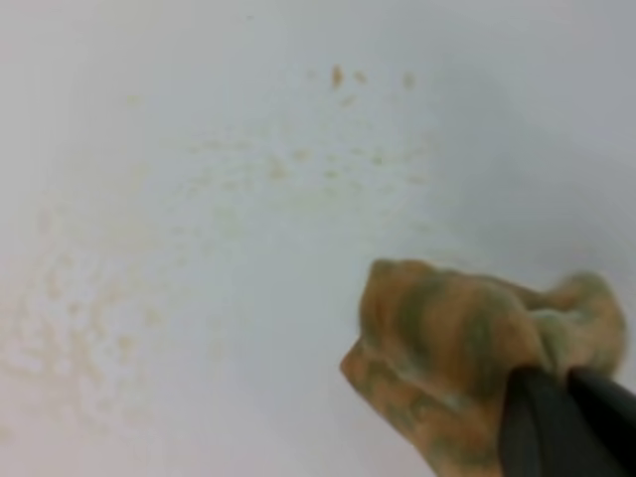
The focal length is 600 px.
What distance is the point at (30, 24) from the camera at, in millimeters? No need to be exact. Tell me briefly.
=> Looks like 273 mm.
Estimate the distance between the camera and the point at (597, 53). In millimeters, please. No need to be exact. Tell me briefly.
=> Close to 253 mm.
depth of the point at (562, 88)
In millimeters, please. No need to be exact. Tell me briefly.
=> The depth is 253 mm.
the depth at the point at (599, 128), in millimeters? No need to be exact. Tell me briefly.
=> Its depth is about 251 mm.
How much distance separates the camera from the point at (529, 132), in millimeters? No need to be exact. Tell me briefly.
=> Roughly 255 mm from the viewpoint.
